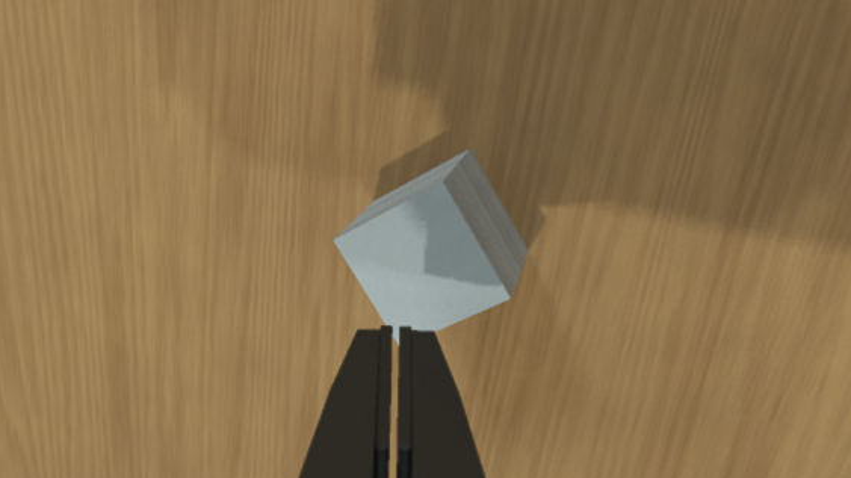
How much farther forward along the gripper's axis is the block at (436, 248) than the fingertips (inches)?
1.1 in.
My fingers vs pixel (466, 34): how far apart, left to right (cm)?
1.3 cm right.
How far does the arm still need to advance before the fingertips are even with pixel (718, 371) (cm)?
3.3 cm.
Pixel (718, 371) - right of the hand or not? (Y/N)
Y.
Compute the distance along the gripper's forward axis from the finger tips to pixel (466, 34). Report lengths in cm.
5.8 cm.
